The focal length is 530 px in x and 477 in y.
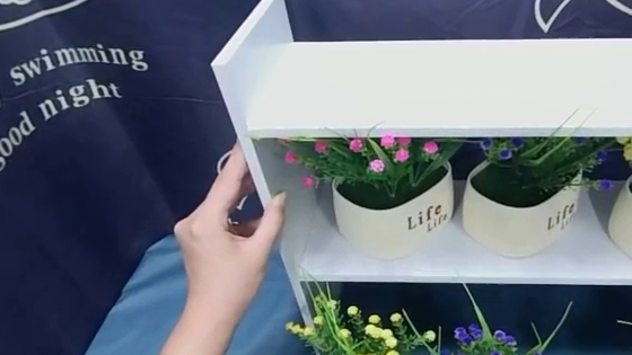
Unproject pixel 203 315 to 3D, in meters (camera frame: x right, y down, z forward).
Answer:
(-0.076, 0.107, 0.385)

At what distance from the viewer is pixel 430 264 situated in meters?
0.458

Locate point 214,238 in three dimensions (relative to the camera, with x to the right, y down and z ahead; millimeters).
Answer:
(-68, 48, 386)

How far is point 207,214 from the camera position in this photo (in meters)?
0.387

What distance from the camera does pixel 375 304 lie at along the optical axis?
634 millimetres

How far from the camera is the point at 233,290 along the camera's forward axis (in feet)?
1.281

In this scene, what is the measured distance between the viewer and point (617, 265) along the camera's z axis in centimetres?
42.4

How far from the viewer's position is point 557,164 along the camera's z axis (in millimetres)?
392

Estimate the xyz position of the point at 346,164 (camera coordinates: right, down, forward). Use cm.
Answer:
(2.4, -1.1, 41.1)

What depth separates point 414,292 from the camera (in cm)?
63.3

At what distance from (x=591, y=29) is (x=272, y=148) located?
0.317m

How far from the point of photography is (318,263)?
1.595 feet

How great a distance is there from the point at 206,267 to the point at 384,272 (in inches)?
6.01

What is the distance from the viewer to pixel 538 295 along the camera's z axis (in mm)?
572

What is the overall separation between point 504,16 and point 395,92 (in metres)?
0.167
